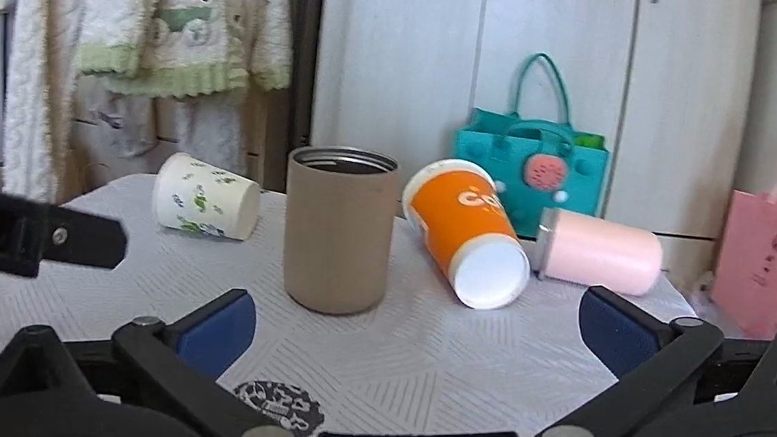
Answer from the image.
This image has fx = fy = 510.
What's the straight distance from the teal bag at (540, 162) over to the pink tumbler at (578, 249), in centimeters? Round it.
50 centimeters
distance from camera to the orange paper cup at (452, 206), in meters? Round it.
0.40 meters
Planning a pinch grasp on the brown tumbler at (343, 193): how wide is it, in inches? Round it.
3 inches
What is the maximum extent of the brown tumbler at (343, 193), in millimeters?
118 millimeters
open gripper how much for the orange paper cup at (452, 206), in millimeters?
65 millimeters
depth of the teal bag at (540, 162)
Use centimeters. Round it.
89 centimeters
